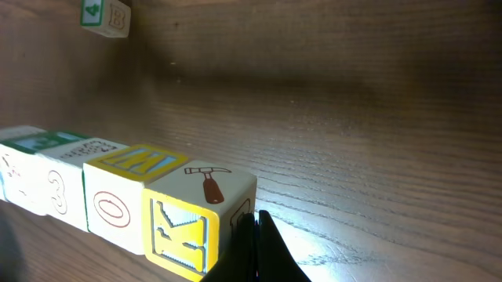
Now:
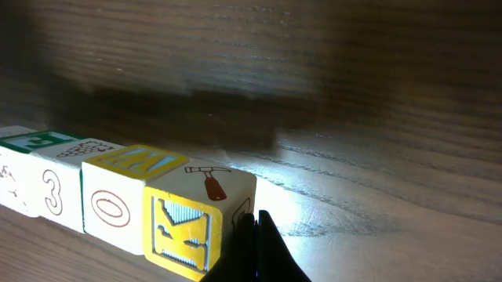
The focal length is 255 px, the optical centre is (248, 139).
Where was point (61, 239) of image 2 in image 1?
[128, 265]
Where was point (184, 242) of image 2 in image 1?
moved
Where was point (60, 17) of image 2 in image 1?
[158, 112]
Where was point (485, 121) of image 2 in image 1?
[420, 180]
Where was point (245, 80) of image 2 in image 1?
[268, 152]
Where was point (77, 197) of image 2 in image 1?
moved
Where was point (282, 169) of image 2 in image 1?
[292, 212]
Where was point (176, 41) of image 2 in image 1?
[226, 128]
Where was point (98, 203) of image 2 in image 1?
moved
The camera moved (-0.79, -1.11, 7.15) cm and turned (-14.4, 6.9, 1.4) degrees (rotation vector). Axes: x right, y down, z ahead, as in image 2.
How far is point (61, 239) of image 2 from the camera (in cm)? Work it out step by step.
In image 1: (128, 265)
Lens distortion: small
Without the rotation = (128, 265) rotated by (14.4, -6.9, -1.4) degrees = (103, 201)
Shift in x = 103 − 61 = 42 px
Pixels from centre = 103 − 248 = -145 px
Depth = (focal length × move right − pixels from centre × move ahead) ÷ shift = (255 × (-0.79) − (-145) × 7.15) ÷ 42 = (-201.45 − (-1036.75)) ÷ 42 = 835.3 ÷ 42 = 19.9 cm
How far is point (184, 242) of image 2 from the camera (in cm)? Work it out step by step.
In image 1: it moved, so can't triangulate
Depth ≈ 8.7 cm
